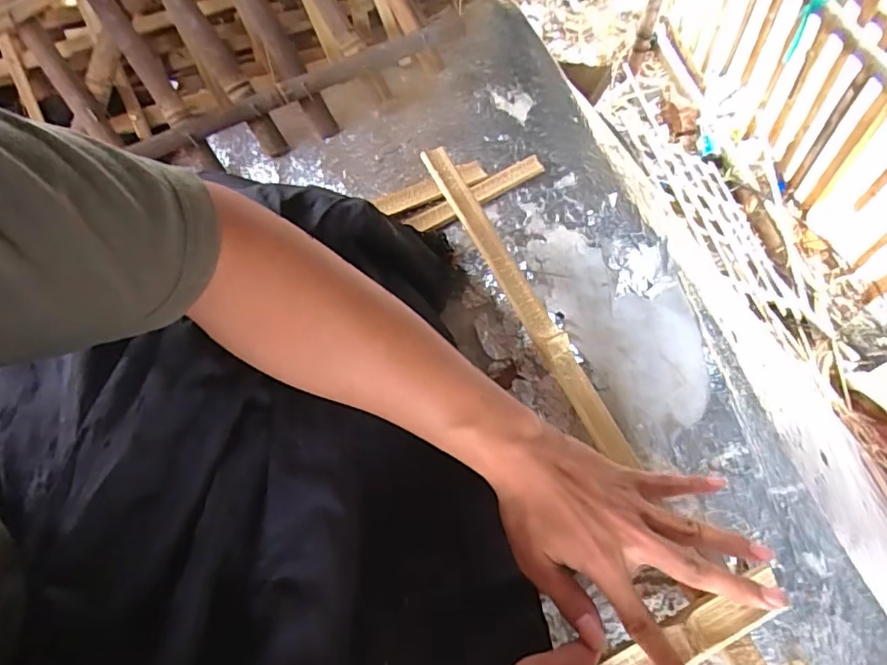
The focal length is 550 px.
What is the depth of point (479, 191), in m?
0.622
